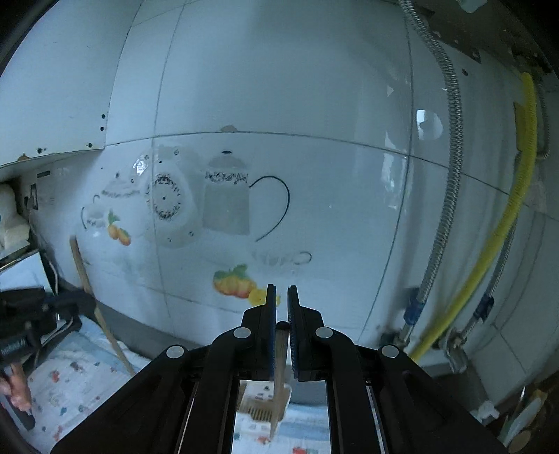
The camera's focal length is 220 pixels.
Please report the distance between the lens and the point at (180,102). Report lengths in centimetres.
Roughly 22 cm
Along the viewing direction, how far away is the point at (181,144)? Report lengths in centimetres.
Roughly 24 cm
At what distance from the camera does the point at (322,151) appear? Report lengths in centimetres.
Roughly 22 cm
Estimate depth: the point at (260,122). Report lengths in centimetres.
Roughly 22 cm
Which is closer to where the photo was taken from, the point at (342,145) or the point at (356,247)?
The point at (342,145)
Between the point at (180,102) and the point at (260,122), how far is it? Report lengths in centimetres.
Roughly 12 cm
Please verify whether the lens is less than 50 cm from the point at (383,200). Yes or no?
Yes
